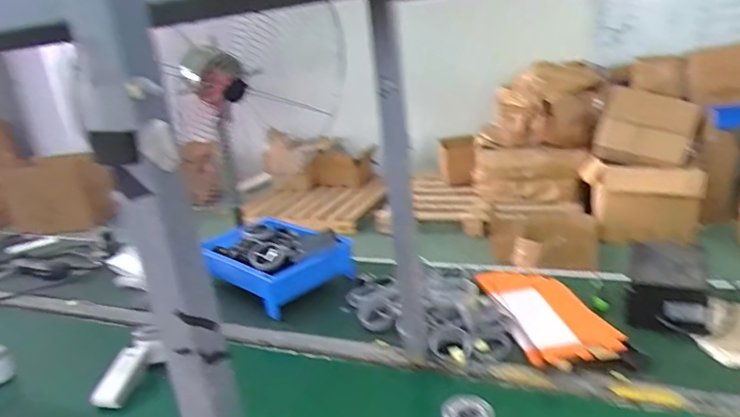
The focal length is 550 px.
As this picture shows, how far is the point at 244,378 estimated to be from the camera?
85.7 centimetres

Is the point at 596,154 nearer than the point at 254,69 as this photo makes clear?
No

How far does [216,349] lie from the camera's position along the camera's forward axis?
14.75 inches

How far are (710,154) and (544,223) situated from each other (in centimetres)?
80.1

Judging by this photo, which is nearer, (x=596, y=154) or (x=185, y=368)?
(x=185, y=368)

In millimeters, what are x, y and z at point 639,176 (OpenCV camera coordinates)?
(1274, -153, 2587)

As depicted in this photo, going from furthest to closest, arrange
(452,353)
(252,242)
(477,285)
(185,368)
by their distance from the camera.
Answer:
1. (252,242)
2. (477,285)
3. (452,353)
4. (185,368)

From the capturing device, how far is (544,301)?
911mm

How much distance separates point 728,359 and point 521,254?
161.2cm

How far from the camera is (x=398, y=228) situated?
0.813 meters

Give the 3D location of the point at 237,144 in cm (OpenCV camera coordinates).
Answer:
(-41.7, -20.2, 171.4)

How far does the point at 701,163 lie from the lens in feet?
8.123

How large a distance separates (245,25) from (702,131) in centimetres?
211.0

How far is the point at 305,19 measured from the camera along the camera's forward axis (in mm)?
1641

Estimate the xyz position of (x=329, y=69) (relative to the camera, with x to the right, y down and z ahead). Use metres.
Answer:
(-0.139, -0.472, 1.861)

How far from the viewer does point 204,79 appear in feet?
4.839

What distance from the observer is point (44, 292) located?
53.36 inches

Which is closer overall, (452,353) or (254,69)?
(452,353)

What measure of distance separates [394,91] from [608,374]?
1.576 ft

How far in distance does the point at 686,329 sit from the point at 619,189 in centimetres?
200.5

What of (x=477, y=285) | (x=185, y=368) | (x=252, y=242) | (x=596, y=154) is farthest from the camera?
(x=596, y=154)

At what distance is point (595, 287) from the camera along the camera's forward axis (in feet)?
3.193

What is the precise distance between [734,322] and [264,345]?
74.6cm
